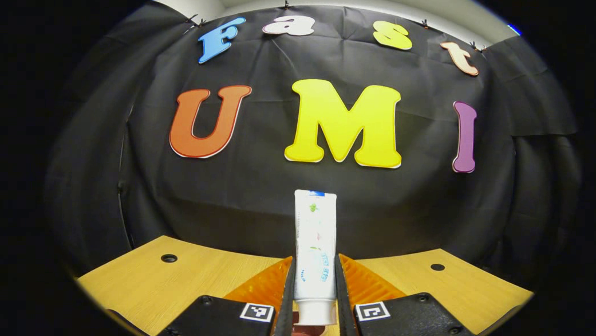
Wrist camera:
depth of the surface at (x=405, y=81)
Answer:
~49.5 centimetres
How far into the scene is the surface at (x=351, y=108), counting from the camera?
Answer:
~48.9 centimetres
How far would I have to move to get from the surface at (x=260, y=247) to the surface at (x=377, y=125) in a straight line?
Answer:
~52.0 centimetres
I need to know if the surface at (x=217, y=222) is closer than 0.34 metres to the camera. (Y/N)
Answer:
N
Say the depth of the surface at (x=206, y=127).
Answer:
~50.4 centimetres
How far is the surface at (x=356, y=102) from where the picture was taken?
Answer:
~48.7 centimetres
